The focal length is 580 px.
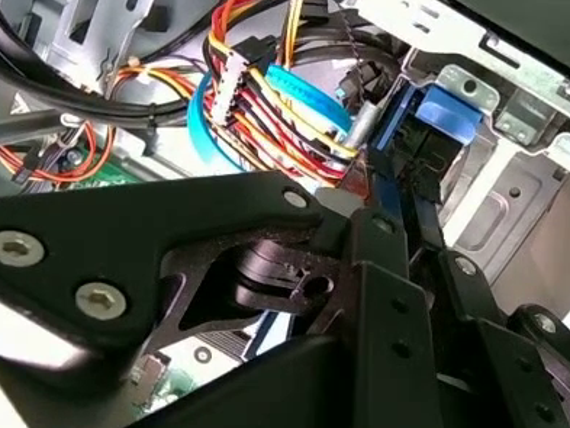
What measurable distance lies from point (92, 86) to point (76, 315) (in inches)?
9.52

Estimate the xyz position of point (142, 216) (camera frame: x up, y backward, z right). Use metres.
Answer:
(-0.001, -0.089, -0.021)

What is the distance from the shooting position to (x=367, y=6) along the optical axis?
14.3 cm

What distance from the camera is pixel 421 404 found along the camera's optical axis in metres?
0.072

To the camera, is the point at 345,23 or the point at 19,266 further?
the point at 345,23

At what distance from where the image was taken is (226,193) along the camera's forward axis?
10.3 centimetres

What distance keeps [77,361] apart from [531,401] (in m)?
0.063

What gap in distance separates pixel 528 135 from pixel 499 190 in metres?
0.161

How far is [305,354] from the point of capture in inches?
3.26

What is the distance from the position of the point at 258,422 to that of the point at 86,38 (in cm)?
25.4

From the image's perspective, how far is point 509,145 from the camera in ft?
0.506

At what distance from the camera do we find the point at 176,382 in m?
0.376

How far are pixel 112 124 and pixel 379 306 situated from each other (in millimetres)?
221

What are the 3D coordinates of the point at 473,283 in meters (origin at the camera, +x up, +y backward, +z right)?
(-0.015, -0.121, 0.041)

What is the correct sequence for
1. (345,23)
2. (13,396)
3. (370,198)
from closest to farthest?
(13,396) → (370,198) → (345,23)

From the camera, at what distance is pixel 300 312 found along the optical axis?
0.116 metres

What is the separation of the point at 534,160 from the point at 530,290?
0.082 meters

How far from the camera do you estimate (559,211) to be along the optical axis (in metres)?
0.260

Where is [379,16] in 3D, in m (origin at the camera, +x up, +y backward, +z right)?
(0.049, -0.142, 0.024)

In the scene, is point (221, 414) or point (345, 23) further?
point (345, 23)

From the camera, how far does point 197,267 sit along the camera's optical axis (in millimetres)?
96

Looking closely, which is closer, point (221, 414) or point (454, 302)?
point (221, 414)

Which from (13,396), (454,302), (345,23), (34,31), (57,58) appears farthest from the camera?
(34,31)
